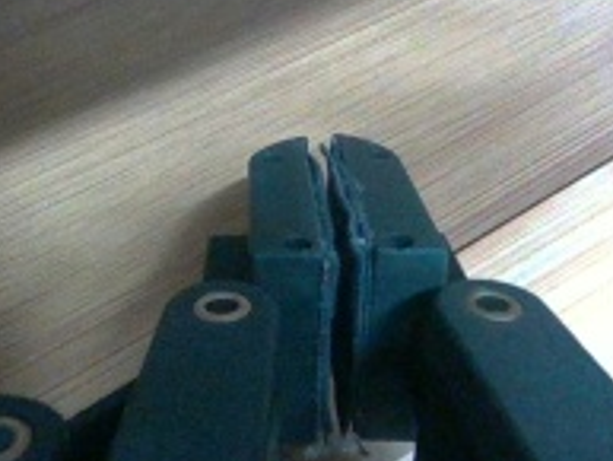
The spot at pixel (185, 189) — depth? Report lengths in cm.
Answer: 12.0 centimetres.
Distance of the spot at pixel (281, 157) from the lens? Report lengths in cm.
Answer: 9.6 centimetres.
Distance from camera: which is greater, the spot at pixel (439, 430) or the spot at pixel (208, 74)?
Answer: The spot at pixel (208, 74).
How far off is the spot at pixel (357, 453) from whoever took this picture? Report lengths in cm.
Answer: 8.9 centimetres.
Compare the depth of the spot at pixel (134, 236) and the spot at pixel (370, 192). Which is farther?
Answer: The spot at pixel (134, 236).
